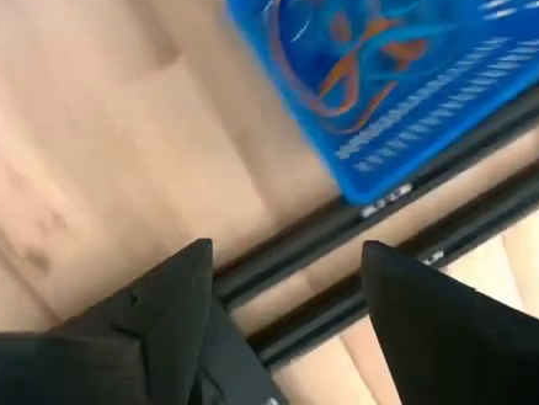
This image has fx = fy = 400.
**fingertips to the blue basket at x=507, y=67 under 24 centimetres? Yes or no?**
yes

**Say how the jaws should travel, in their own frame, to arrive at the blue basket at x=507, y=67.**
right 12.2 centimetres / up 4.1 centimetres / forward 12.4 centimetres

